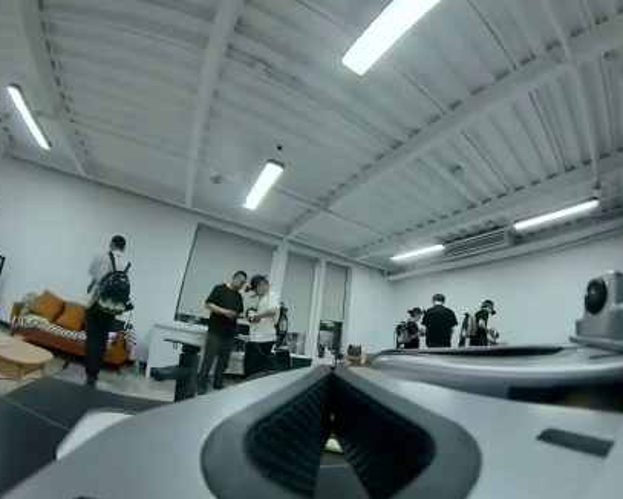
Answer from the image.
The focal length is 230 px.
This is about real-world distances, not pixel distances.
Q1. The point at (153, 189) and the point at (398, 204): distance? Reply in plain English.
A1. Roughly 3.93 m in a straight line.

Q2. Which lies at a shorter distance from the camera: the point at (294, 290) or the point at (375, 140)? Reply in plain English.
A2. The point at (375, 140) is closest.

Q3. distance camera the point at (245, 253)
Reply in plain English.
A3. The point at (245, 253) sits about 4.29 m away.

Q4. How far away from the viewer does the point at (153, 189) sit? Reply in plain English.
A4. The depth is 3.40 m.

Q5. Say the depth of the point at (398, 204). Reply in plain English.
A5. Its depth is about 3.27 m.

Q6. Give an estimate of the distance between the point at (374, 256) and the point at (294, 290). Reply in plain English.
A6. 1.84 m

